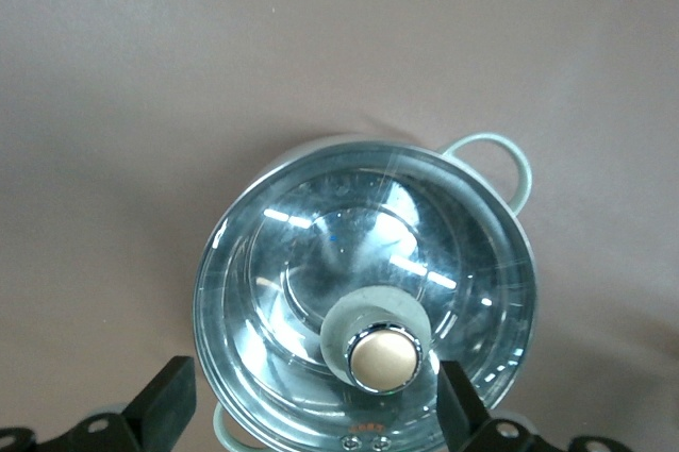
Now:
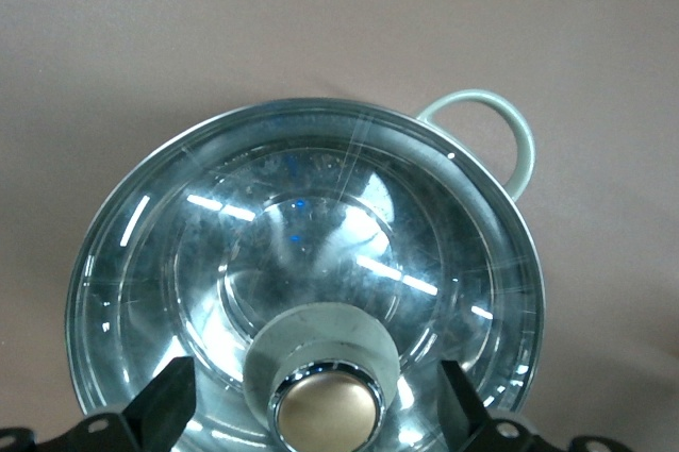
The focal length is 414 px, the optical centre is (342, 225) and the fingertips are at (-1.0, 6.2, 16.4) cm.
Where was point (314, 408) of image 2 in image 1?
[375, 355]
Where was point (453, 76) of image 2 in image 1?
[469, 110]
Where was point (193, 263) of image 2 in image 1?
[263, 263]
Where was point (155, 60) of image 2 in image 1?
[234, 98]
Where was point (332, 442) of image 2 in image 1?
[388, 378]
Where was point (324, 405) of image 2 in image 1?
[381, 353]
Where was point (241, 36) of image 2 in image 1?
[300, 79]
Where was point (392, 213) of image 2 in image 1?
[420, 221]
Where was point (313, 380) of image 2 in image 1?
[373, 336]
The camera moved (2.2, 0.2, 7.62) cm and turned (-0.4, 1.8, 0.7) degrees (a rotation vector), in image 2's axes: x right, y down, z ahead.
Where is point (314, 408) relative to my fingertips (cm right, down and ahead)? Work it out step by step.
Match in image 1: (375, 355)
Lens distortion: small
With the camera's turn undone = (375, 355) rotated by (0.4, -1.8, -0.7) degrees = (363, 351)
Shift in y = 351 − 408 = -57 px
Pixels from centre = 351 − 225 = 126 px
Depth = (focal length × move down − pixels from centre × move ahead) ÷ shift = (414 × 0.2 − 126 × 7.62) ÷ (-57) = (82.8 − 960.12) ÷ (-57) = -877.32 ÷ (-57) = 15.4 cm
Right of the camera = (x − centre x) × depth ÷ focal length = (314 − 342) × 15.4 ÷ 414 = -1.0 cm
Down from the camera = (y − centre y) × depth ÷ focal length = (408 − 225) × 15.4 ÷ 414 = 6.8 cm
From the fingertips = (right, down, depth) − fingertips = (-1.0, 6.8, 15.4) − (-1.0, 6.2, 16.4) = (0.0, 0.6, -1.0) cm
Between the fingers? yes
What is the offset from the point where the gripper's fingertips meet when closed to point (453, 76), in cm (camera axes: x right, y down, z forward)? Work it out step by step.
Match in image 1: (469, 110)
Lens distortion: small
With the camera's turn undone = (469, 110) rotated by (0.4, -1.8, -0.7) degrees = (454, 106)
Shift in y = 106 − 76 = 30 px
Pixels from centre = 106 − 225 = -119 px
Depth = (focal length × move down − pixels from centre × move ahead) ÷ shift = (414 × 0.2 − (-119) × 7.62) ÷ 30 = (82.8 − (-906.78)) ÷ 30 = 989.58 ÷ 30 = 33.0 cm
Right of the camera = (x − centre x) × depth ÷ focal length = (453 − 342) × 33.0 ÷ 414 = 8.8 cm
Down from the camera = (y − centre y) × depth ÷ focal length = (76 − 225) × 33.0 ÷ 414 = -11.9 cm
From the fingertips = (right, down, depth) − fingertips = (8.8, -11.9, 33.0) − (-1.0, 6.2, 16.4) = (9.8, -18.1, 16.6) cm
Between the fingers? no
